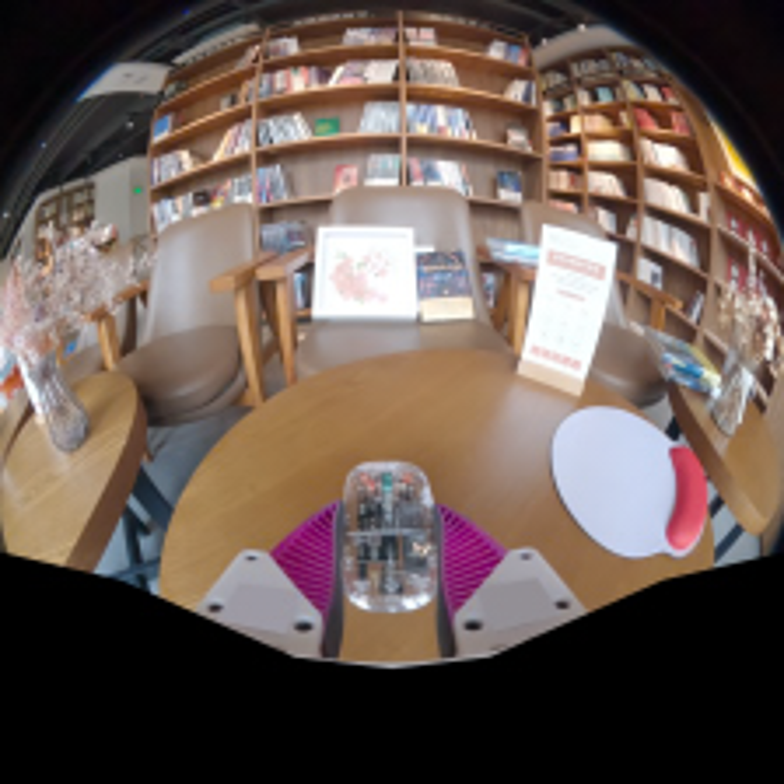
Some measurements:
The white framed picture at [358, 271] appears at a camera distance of 84.6 centimetres.
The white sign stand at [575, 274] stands 20.9 centimetres high.
